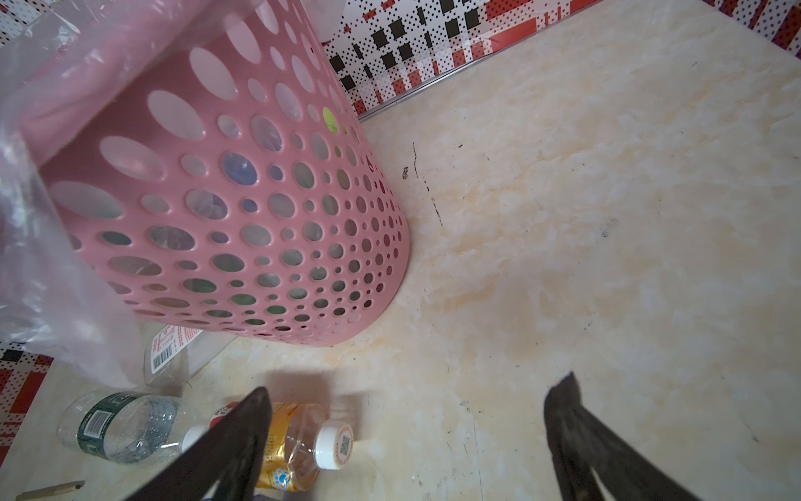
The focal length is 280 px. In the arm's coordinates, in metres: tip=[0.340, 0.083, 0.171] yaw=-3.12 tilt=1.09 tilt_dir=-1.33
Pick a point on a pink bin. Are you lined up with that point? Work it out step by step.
Pink bin: at (226, 202)
Going straight down, the gripper lands at: (482, 430)
Gap right in the image: about -0.072 m
Gap up in the image: about 0.077 m
Image right, in the arm's axes = (cos(yaw), sin(yaw)) = (cos(-3.12), sin(-3.12)) = (-1.000, -0.022)
Image up, in the arm's axes = (-sin(yaw), cos(yaw)) = (0.022, -1.000)
Move = gap right * image right + gap up * image up = -0.072 * (-1.000, -0.022) + 0.077 * (0.022, -1.000) = (0.074, -0.075) m
Target = tip + move = (0.340, 0.083) + (0.074, -0.075) = (0.414, 0.008) m
Distance to move = sqrt(0.074^2 + (-0.075)^2) = 0.105 m
Lined up (within 0.02 m)? 0.105 >= 0.02, so no
